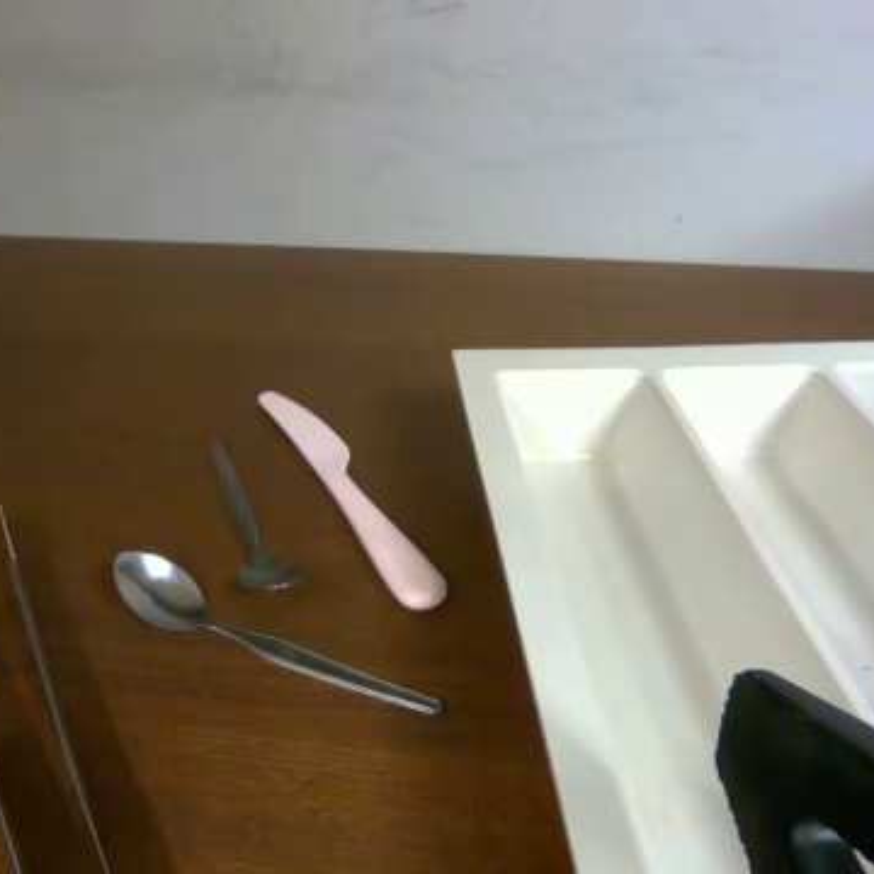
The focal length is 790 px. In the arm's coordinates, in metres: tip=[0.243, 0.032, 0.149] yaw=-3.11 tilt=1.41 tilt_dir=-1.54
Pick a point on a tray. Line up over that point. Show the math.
Tray: pixel (642, 605)
Where the gripper would land: below the image
Error right in the image ≈ 0.118 m
Error up in the image ≈ 0.166 m
Image right, in the arm's axes = (cos(yaw), sin(yaw)) = (cos(-3.11), sin(-3.11)) = (-1.000, -0.032)
Image up, in the arm's axes = (-sin(yaw), cos(yaw)) = (0.032, -1.000)
Move = error right × image right + error up × image up = 0.118 × (-1.000, -0.032) + 0.166 × (0.032, -1.000) = (-0.113, -0.170) m
New position = tip + move = (0.243, 0.032) + (-0.113, -0.170) = (0.130, -0.138) m
Distance to move = √((-0.113)² + (-0.170)²) = 0.204 m
Lined up to begin with (within 0.02 m)? 0.204 ≥ 0.02, so no
